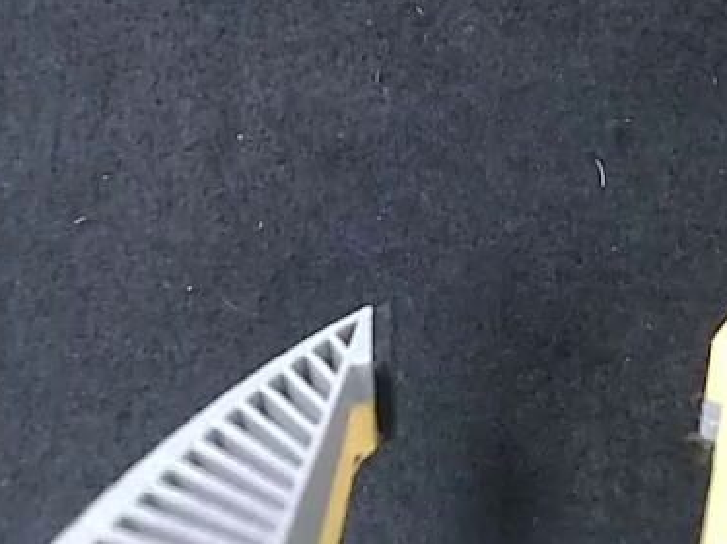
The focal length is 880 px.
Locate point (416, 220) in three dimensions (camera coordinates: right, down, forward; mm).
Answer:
(10, -9, 160)

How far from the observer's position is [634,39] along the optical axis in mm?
160

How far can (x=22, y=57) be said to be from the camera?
0.183 m

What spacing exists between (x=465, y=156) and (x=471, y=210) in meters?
0.011

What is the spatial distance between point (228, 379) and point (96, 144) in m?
0.054

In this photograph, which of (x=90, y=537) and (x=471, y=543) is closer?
(x=90, y=537)

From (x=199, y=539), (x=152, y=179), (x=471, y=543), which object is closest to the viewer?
(x=199, y=539)

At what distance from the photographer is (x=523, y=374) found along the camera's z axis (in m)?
0.151

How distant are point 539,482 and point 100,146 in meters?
0.103

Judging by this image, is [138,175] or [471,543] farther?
[138,175]

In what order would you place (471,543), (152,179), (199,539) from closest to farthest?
1. (199,539)
2. (471,543)
3. (152,179)

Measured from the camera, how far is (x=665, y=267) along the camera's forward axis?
0.492 ft

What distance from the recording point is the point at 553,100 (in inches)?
6.31

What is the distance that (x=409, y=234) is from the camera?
16.0cm

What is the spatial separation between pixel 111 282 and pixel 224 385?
2.9 centimetres

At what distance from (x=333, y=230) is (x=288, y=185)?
0.041 feet

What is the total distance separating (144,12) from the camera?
0.592ft

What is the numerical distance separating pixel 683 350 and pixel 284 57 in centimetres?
9.3

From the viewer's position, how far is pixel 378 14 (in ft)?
0.561

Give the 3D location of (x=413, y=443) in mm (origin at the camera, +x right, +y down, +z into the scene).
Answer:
(9, 29, 151)

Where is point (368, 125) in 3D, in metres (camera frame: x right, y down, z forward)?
(0.001, -0.028, 0.166)

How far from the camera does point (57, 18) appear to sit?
0.602 feet
